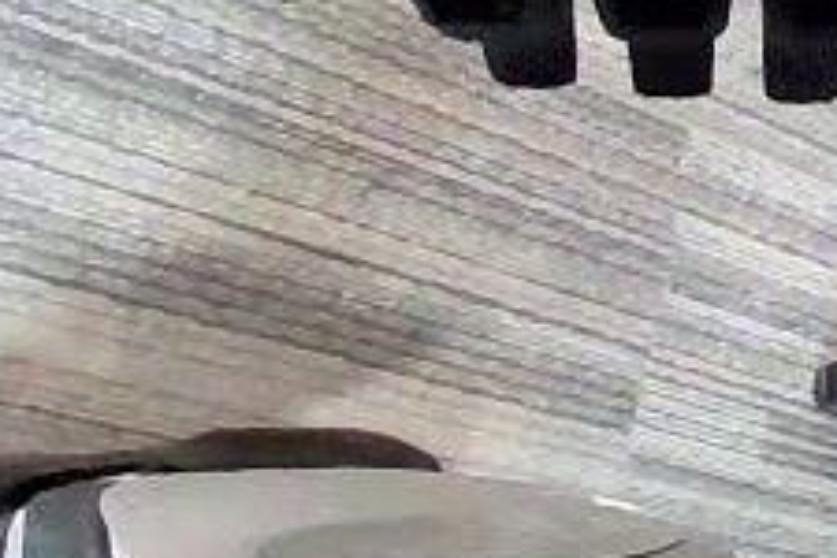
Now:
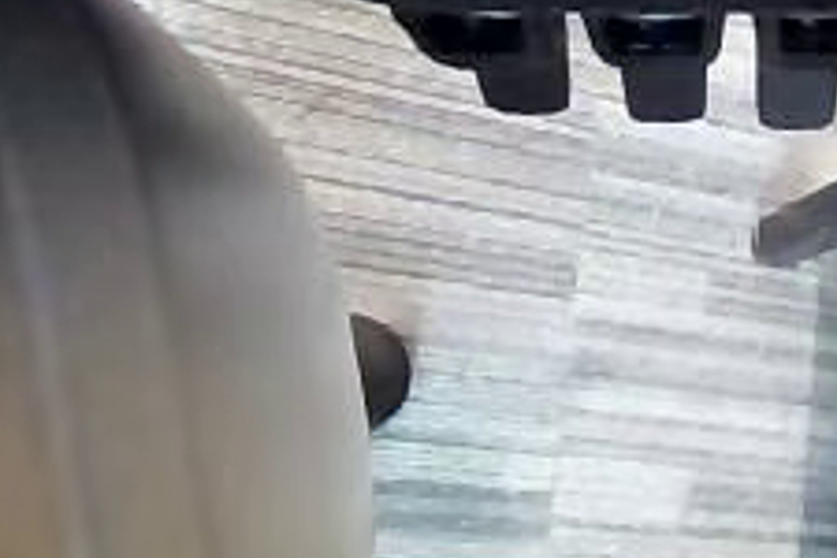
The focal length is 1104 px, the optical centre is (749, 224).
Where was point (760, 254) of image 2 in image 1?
[825, 402]
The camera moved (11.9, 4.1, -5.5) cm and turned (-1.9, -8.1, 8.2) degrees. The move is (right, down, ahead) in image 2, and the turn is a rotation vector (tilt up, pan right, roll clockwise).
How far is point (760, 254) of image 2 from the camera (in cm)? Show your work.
In image 1: (825, 402)
Lens distortion: small
Without the rotation = (825, 402) rotated by (1.9, 8.1, -8.2) degrees = (1006, 344)
Parallax in x = 1006 - 760 = 246 px
Pixels from centre = 1006 - 749 = 257 px
Depth = (focal length * move right - pixels from centre * move ahead) / parallax = (1104 * 11.9 - 257 * (-5.5)) / 246 = (13137.6 - (-1413.5)) / 246 = 14551.1 / 246 = 59.2 cm
